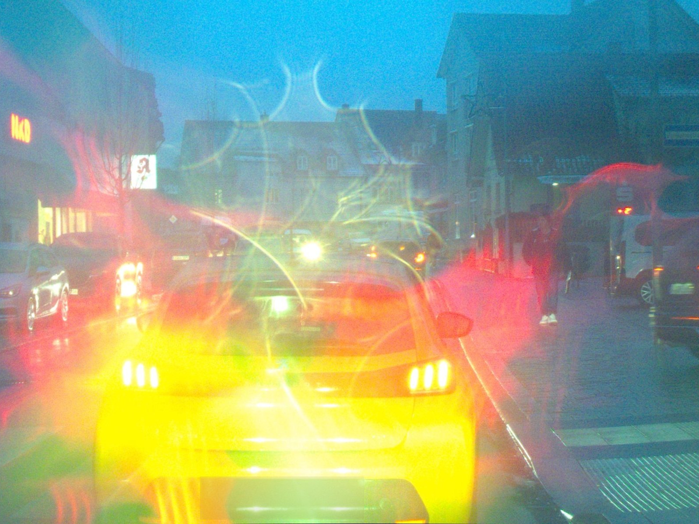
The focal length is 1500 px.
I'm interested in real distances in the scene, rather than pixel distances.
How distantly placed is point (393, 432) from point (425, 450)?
16 cm

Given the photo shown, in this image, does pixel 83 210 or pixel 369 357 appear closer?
pixel 369 357

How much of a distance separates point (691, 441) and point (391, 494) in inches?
202

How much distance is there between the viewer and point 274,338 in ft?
20.3

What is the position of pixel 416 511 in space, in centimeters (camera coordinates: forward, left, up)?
(599, -27, -99)

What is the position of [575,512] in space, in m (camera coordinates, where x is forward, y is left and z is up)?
(8.54, -1.29, -1.42)

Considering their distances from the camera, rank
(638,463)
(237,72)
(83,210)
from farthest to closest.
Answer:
(83,210) > (638,463) > (237,72)

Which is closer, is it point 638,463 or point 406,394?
point 406,394

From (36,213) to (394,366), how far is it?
35524 mm

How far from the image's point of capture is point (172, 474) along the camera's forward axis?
6077 mm

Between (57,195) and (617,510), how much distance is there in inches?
1390

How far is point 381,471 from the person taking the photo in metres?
6.03

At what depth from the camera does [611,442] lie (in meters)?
10.9

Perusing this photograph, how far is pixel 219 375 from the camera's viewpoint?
6100 millimetres

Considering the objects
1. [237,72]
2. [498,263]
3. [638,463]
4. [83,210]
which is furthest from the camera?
[498,263]

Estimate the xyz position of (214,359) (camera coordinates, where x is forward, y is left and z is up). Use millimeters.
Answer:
(6121, 552, -395)

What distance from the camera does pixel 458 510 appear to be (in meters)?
6.06

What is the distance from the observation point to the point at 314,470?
603 cm

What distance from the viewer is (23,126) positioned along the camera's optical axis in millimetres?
37877

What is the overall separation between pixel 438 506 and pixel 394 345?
2.20 feet

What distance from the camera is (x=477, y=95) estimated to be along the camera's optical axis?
258ft

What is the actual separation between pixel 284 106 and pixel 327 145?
233 millimetres

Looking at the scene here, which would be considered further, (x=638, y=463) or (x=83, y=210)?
(x=83, y=210)
